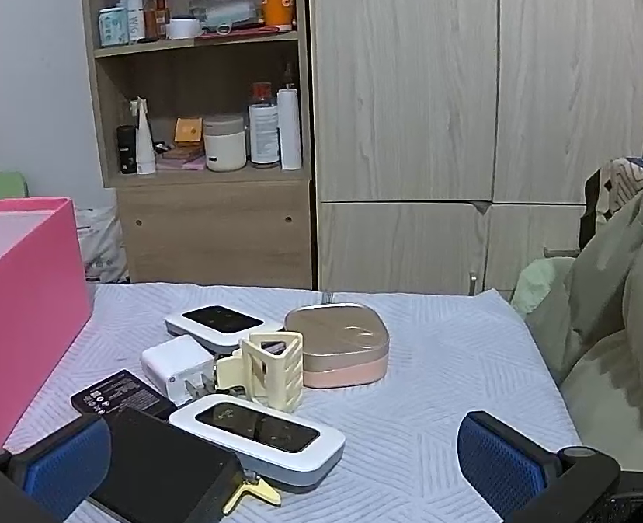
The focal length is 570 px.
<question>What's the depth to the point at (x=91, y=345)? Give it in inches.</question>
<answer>17.1</answer>
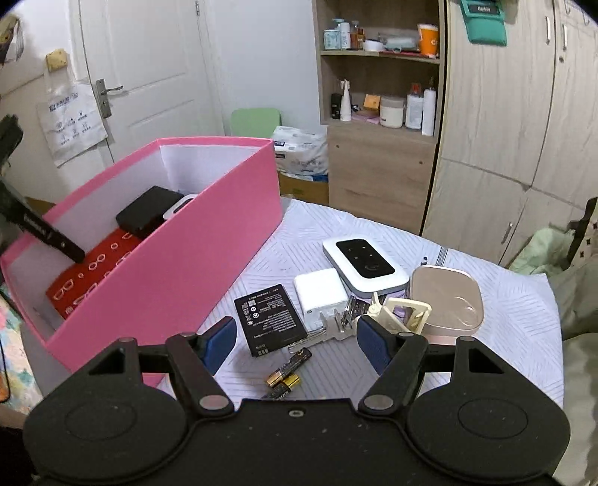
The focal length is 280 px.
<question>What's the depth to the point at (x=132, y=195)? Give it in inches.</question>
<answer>13.5</answer>
